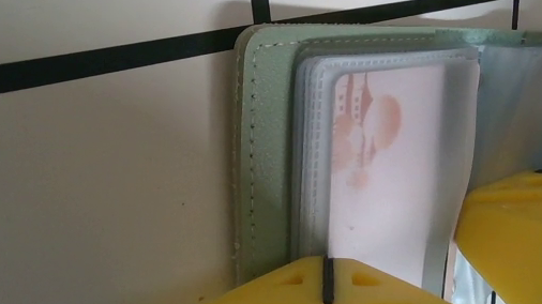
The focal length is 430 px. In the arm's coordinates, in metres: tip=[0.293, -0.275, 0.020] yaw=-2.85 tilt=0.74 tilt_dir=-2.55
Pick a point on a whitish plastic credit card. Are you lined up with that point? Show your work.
Whitish plastic credit card: at (395, 156)
Going straight down, the gripper lands at: (296, 257)
Offset right in the image ≈ 0.020 m
Offset up in the image ≈ 0.024 m
Image right, in the arm's axes = (cos(yaw), sin(yaw)) = (cos(-2.85), sin(-2.85)) = (-0.958, -0.287)
Image up, in the arm's axes = (-sin(yaw), cos(yaw)) = (0.287, -0.958)
Move = offset right × image right + offset up × image up = 0.020 × (-0.958, -0.287) + 0.024 × (0.287, -0.958) = (-0.012, -0.029) m
New position = tip + move = (0.293, -0.275) + (-0.012, -0.029) = (0.281, -0.304) m
Distance to move = √((-0.012)² + (-0.029)²) = 0.031 m
Lined up (within 0.02 m)? 0.031 ≥ 0.02, so no
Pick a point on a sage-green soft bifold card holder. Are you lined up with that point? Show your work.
Sage-green soft bifold card holder: at (264, 143)
Going straight down, the gripper lands at: (296, 257)
Offset right in the image ≈ -0.012 m
Offset up in the image ≈ 0.033 m
Image right, in the arm's axes = (cos(yaw), sin(yaw)) = (cos(-2.85), sin(-2.85)) = (-0.958, -0.287)
Image up, in the arm's axes = (-sin(yaw), cos(yaw)) = (0.287, -0.958)
Move = offset right × image right + offset up × image up = -0.012 × (-0.958, -0.287) + 0.033 × (0.287, -0.958) = (0.021, -0.028) m
New position = tip + move = (0.293, -0.275) + (0.021, -0.028) = (0.314, -0.303) m
Distance to move = √(0.021² + (-0.028)²) = 0.035 m
Lined up (within 0.02 m)? 0.035 ≥ 0.02, so no
